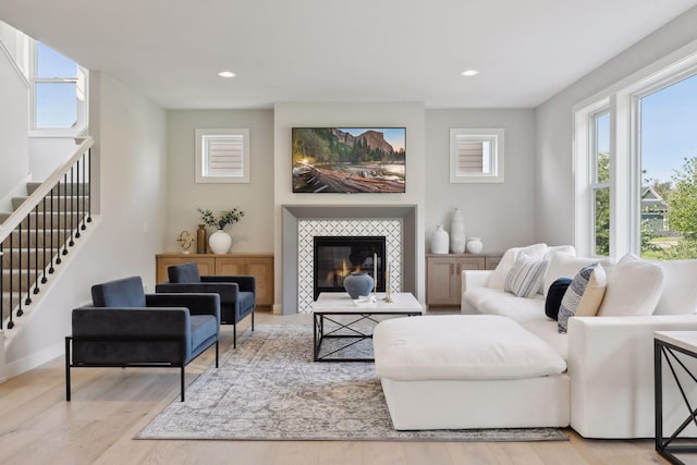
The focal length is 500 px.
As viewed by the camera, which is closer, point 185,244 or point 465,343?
point 465,343

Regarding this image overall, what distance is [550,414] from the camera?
2.69m

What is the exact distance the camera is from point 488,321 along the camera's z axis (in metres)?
3.28

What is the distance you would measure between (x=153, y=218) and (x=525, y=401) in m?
5.15

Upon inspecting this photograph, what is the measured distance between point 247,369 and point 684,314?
2900mm

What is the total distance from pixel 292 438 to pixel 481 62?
3.83m

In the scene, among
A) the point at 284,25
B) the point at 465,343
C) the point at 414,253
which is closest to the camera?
the point at 465,343

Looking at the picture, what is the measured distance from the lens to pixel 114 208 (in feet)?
17.4

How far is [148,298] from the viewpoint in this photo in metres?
4.05

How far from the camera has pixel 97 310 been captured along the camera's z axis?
10.3 feet

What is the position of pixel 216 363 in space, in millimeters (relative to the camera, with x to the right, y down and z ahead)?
(-1028, 1015, 3914)

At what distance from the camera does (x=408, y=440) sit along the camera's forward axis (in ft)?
8.41

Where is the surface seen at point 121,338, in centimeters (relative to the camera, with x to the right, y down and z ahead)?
(-143, 66, 317)

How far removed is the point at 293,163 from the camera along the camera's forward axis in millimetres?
6301

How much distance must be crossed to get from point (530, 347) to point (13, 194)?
569cm

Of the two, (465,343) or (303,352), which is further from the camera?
(303,352)

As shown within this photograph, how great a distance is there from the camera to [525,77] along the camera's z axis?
5328 mm

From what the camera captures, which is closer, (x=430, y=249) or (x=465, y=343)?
(x=465, y=343)

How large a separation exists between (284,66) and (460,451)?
3.85 m

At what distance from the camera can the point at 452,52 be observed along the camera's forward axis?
179 inches

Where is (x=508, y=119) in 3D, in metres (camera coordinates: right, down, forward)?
(2.16, -1.53, 6.80)

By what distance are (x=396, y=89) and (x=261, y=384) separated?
3.73 metres

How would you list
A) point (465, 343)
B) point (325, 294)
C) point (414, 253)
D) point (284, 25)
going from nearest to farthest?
point (465, 343)
point (284, 25)
point (325, 294)
point (414, 253)
